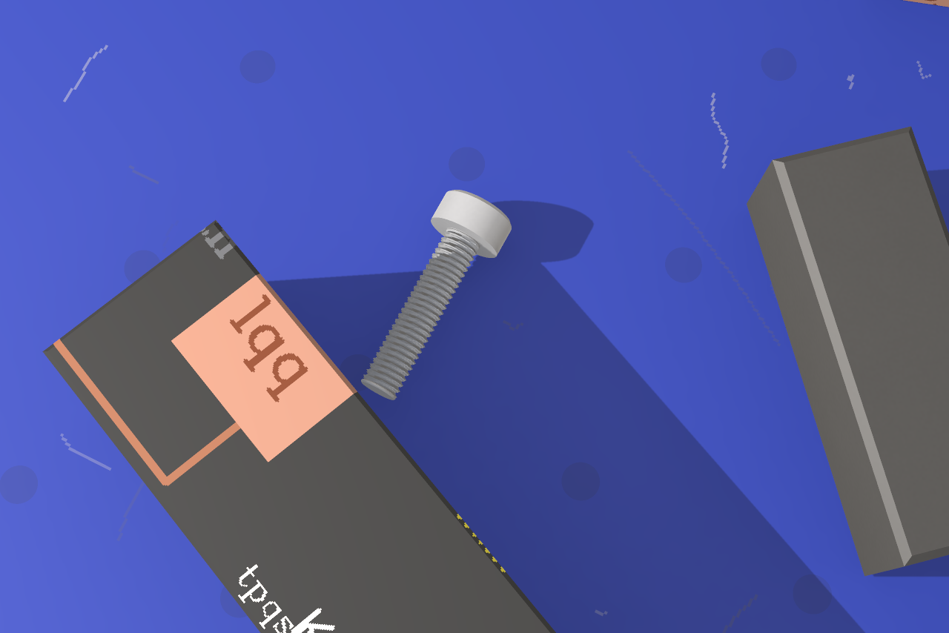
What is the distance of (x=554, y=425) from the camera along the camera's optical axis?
285 mm

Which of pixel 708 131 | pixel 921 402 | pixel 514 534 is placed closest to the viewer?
pixel 921 402

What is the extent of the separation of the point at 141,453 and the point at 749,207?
0.437ft

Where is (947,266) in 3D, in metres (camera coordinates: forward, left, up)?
(0.263, -0.088, 0.009)

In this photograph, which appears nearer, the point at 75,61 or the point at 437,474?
the point at 437,474

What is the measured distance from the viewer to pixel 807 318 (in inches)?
10.70

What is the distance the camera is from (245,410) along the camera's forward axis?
242mm

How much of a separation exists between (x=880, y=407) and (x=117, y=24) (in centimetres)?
17.7

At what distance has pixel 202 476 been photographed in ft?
0.786

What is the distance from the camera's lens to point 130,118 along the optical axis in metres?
0.301

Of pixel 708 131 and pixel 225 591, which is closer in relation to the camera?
pixel 225 591

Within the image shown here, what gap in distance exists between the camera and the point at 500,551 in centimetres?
27.9

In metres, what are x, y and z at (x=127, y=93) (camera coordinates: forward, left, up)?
(0.302, 0.074, 0.048)

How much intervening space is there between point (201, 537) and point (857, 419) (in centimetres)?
11.8

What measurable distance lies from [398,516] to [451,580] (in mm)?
14

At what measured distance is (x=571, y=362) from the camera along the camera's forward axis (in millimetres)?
288

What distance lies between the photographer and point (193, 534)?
0.778 ft
